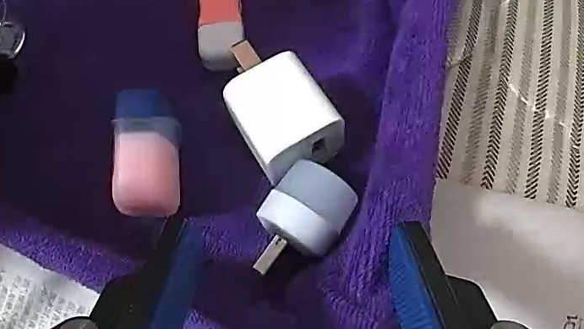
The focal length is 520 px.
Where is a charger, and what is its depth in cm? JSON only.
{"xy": [285, 118], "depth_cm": 14.7}
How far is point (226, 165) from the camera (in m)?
0.169
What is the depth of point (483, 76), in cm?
18.5
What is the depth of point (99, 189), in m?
0.168
